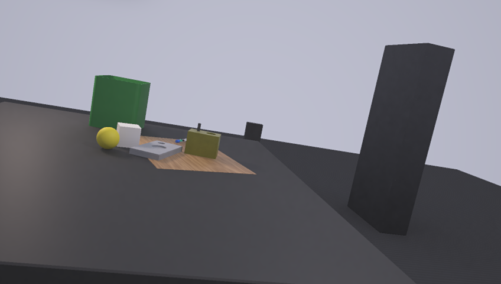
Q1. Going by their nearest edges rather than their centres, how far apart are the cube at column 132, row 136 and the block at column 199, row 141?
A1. Roughly 10.7 cm

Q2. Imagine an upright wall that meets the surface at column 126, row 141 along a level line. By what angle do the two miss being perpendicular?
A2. Roughly 90°

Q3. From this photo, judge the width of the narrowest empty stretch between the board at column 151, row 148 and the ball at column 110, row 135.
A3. Roughly 2.9 cm

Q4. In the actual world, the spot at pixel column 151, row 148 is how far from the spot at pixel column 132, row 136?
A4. Roughly 6.1 cm

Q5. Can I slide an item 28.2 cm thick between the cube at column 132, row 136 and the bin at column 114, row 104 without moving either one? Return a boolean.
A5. False

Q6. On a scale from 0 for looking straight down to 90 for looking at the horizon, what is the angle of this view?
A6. Roughly 81°

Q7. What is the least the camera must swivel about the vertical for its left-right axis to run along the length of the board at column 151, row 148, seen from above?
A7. Roughly 78°

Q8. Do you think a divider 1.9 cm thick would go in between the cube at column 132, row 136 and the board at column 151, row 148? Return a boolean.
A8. False

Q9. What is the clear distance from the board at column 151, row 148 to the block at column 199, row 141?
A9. Roughly 0.8 cm

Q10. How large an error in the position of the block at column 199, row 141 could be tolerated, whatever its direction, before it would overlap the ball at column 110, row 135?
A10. Roughly 15.7 cm

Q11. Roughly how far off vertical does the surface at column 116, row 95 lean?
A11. Roughly 0°

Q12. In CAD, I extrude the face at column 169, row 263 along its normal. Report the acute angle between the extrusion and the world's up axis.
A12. Roughly 0°

